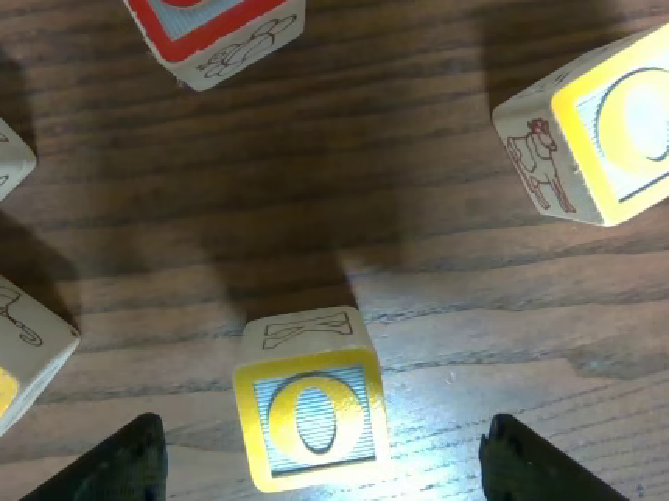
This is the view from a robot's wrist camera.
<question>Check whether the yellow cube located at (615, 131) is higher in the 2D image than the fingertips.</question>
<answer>Yes.</answer>
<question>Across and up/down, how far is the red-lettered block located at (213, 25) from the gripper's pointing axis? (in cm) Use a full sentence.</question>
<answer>The sideways and vertical offset from the gripper's axis to the red-lettered block located at (213, 25) is 1.8 cm left and 7.1 cm up.</answer>
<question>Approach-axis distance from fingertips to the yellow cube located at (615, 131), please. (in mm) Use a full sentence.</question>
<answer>Ignoring sideways offset, the yellow cube located at (615, 131) is ahead of the fingertips along the tool axis by 27 mm.</answer>
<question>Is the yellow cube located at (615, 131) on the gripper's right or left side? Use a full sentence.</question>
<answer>From the hand's current position, the yellow cube located at (615, 131) is to the right.</answer>
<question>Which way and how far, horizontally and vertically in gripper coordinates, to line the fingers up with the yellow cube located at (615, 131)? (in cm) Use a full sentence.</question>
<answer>The sideways and vertical offset from the gripper's axis to the yellow cube located at (615, 131) is 5.8 cm right and 5.3 cm up.</answer>
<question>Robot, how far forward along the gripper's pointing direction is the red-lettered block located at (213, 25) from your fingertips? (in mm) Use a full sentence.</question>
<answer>The remaining forward travel before the fingers are even with the red-lettered block located at (213, 25) is 28 mm.</answer>
